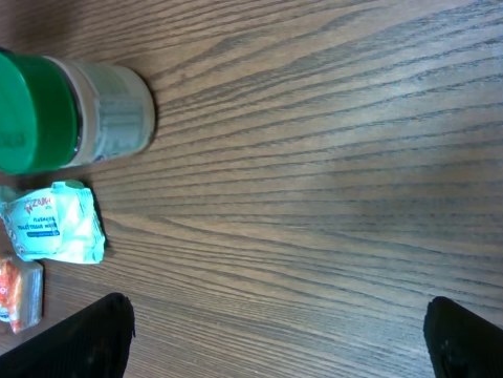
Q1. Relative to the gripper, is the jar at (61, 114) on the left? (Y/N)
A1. Y

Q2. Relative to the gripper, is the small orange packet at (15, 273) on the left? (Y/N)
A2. Y

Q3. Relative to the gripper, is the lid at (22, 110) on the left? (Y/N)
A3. Y

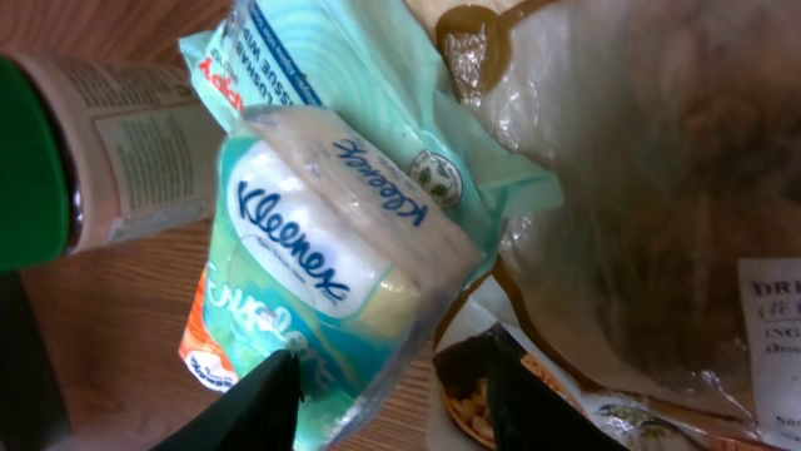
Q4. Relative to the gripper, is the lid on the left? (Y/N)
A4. Y

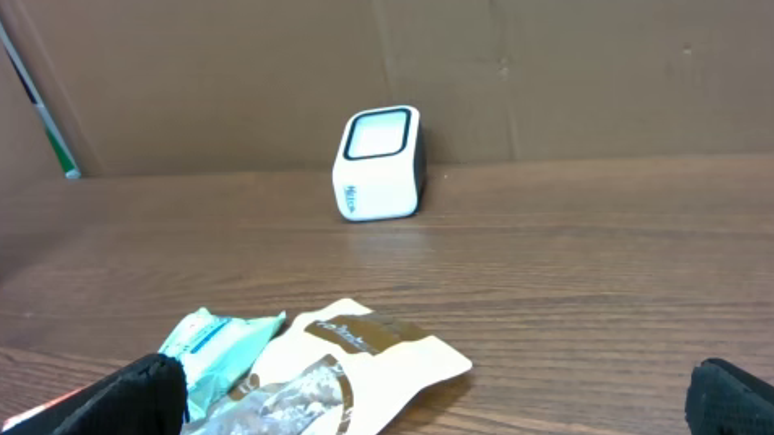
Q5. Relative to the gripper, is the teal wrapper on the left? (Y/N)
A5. Y

